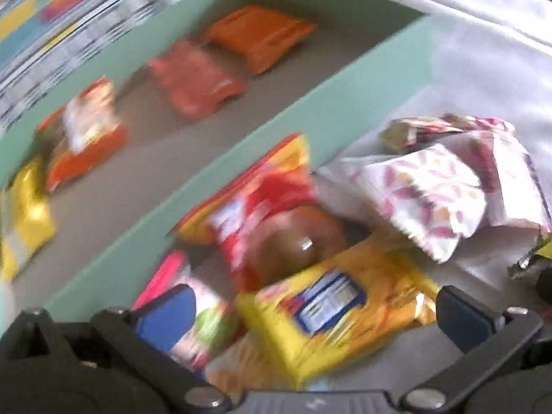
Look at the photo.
Prompt: What would a ruler say the yellow packet seen at (x=339, y=309) is, lengthwise, in centimetres? Just the number.
Response: 8.0

Prompt: Estimate the distance that separates the yellow packet seen at (x=339, y=309) and the green tray seen at (x=367, y=55). [centimetres] Just the number.
Response: 14.2

Prompt: farther from camera: the yellow packet seen at (x=339, y=309) or the green tray?
Response: green tray

